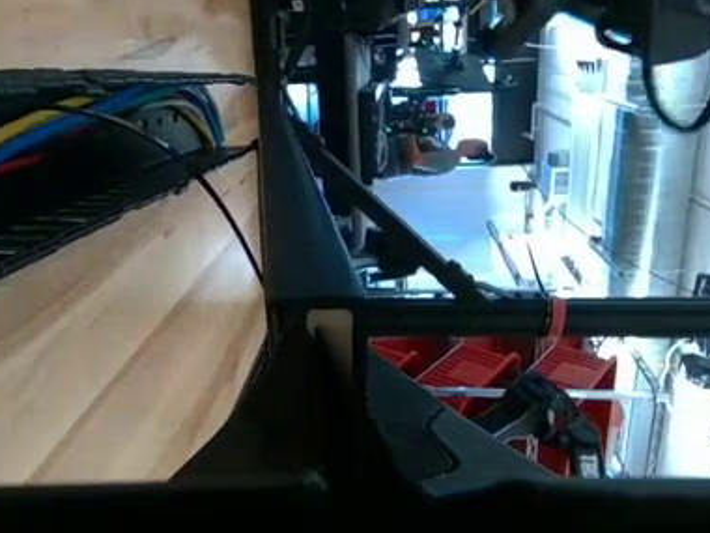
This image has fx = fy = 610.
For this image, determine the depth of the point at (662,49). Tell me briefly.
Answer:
About 0.42 metres from the camera.
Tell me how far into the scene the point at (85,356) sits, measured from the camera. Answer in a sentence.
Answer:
Its depth is about 0.27 metres.
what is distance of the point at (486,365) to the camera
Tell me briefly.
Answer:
2.17 metres, roughly.
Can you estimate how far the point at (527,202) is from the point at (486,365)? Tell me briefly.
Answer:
roughly 2.49 metres
